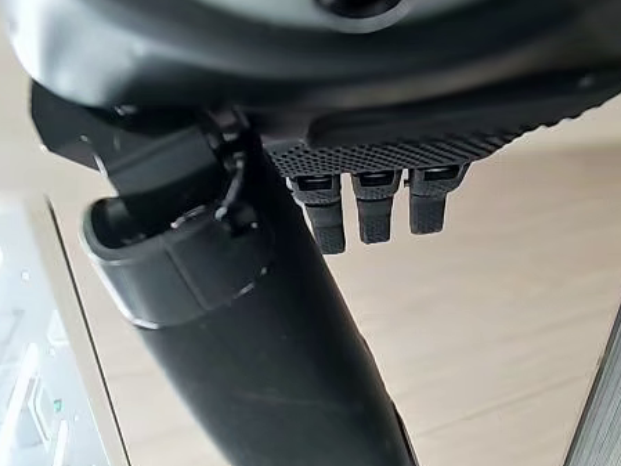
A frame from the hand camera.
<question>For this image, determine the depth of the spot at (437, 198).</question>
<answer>roughly 16.3 cm</answer>
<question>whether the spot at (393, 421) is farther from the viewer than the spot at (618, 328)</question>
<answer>no</answer>
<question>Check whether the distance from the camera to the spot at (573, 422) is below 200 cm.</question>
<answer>yes</answer>
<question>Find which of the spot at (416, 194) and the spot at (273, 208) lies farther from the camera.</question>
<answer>the spot at (416, 194)</answer>
